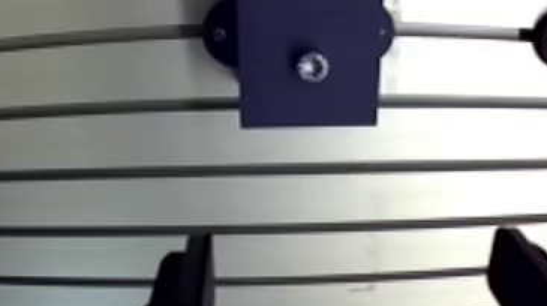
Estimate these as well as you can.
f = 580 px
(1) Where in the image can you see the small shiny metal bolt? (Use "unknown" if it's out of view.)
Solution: (313, 68)
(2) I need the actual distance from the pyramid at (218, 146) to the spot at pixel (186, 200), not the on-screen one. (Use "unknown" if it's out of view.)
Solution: unknown
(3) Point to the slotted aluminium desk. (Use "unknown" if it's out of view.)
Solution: (266, 191)
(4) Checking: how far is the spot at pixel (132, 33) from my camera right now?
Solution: The spot at pixel (132, 33) sits about 35.9 cm away.
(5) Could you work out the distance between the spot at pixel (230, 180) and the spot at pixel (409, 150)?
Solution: approx 12.9 cm
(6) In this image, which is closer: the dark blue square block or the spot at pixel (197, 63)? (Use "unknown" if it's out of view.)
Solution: That would be the dark blue square block.
